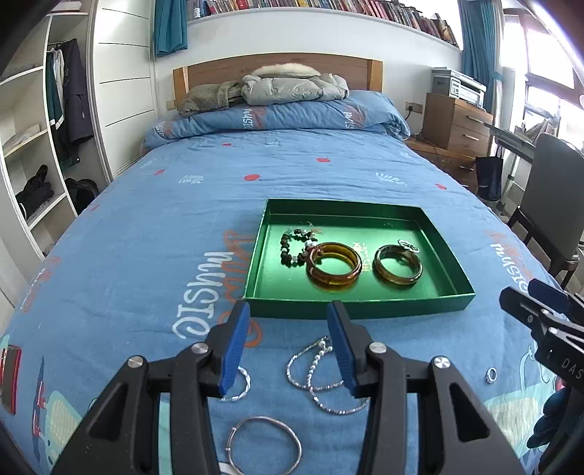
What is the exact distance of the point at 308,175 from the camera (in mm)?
571

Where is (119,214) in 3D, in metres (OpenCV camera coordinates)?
(-0.448, -0.083, 0.464)

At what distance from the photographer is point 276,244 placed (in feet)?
1.148

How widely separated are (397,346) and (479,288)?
200 mm

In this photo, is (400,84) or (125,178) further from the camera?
(400,84)

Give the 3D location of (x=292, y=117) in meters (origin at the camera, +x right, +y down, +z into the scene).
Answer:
(0.020, -0.680, 1.048)

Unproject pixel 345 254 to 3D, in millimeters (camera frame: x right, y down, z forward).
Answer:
(82, 13, 321)

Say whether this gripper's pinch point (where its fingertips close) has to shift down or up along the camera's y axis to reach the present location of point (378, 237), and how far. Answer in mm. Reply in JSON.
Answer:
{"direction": "up", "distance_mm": 50}

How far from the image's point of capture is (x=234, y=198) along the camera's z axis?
18.62 inches

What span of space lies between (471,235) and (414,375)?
475 millimetres

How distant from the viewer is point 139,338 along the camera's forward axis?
0.218 meters

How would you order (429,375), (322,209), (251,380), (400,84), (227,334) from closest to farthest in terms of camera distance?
(429,375) < (227,334) < (251,380) < (322,209) < (400,84)

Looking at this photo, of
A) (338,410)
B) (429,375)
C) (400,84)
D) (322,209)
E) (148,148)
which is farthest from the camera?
(400,84)

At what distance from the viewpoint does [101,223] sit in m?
0.441

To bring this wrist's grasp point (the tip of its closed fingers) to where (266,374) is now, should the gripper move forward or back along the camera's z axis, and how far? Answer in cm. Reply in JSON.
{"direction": "forward", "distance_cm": 6.8}

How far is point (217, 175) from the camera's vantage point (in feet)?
1.910

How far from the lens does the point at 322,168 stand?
61.9 centimetres

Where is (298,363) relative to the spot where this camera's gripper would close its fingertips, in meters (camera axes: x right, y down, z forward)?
(0.009, 0.085, 0.076)

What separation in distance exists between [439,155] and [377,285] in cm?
157.9

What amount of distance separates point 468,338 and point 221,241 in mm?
400

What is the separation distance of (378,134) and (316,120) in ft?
1.229

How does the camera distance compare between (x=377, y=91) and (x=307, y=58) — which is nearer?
(x=307, y=58)

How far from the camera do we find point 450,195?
1.734 feet

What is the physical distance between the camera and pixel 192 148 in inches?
34.19

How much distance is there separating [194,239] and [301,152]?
20.93 inches

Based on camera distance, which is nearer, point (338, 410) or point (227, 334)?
point (227, 334)

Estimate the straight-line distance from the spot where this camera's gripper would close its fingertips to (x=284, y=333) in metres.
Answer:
0.120
